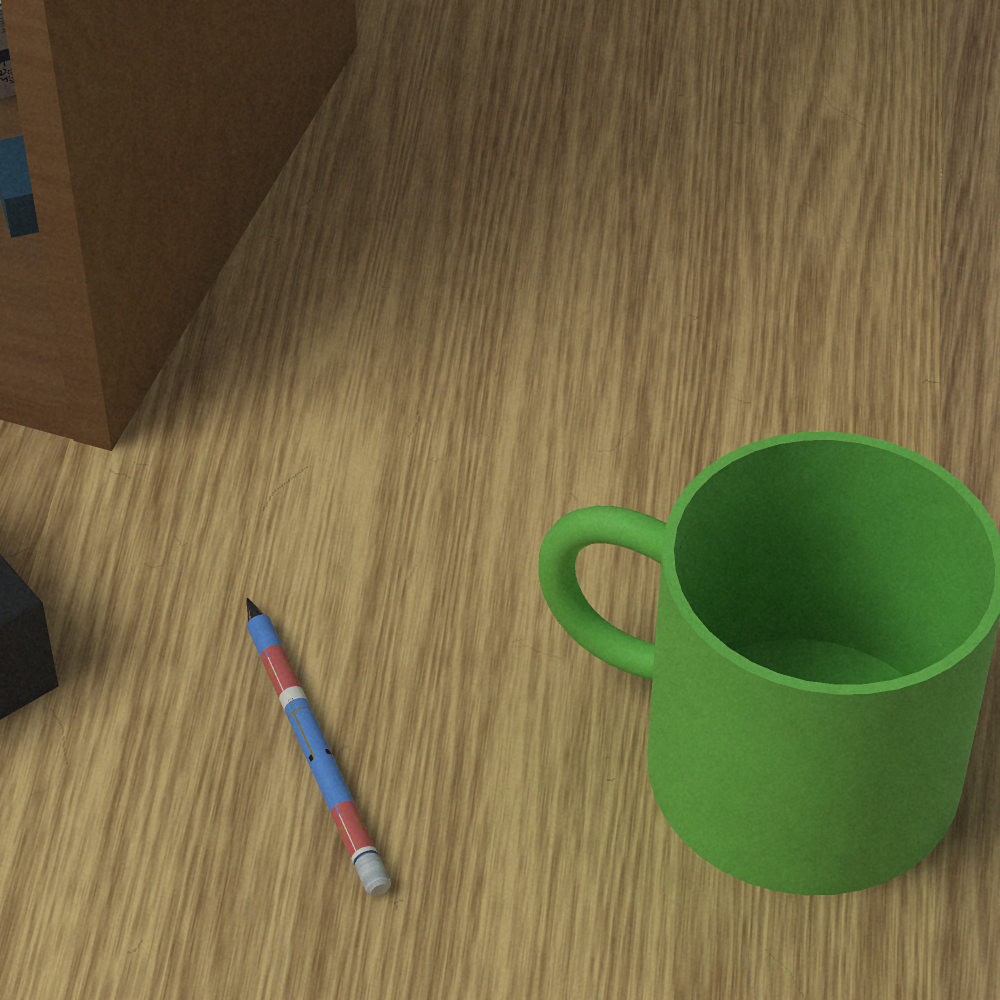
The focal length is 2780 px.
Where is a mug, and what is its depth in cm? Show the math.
Position in the image: (813, 605)
Edge pixels: (728, 453), (891, 878)
Size in pixels = √((891 − 728)² + (878 − 453)²) = 455 px
True size ≈ 12.1 cm
Distance = focal length × true size / size in pixels = 2780 × 12.1 / 455 = 73.9 cm
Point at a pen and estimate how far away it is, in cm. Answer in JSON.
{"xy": [317, 753], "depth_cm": 75.4}
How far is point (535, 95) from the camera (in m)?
0.94
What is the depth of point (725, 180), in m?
0.92
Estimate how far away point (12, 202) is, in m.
0.87
